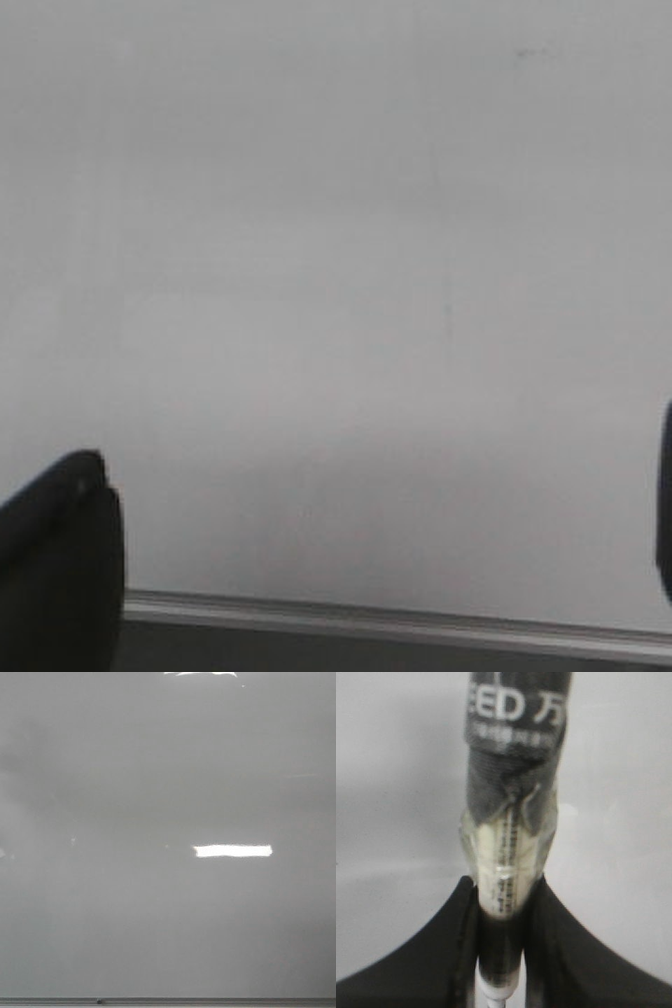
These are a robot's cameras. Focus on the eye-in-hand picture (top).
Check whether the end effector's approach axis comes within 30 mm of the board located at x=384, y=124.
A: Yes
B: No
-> A
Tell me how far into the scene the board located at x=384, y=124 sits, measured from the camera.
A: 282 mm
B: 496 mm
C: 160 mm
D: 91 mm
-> A
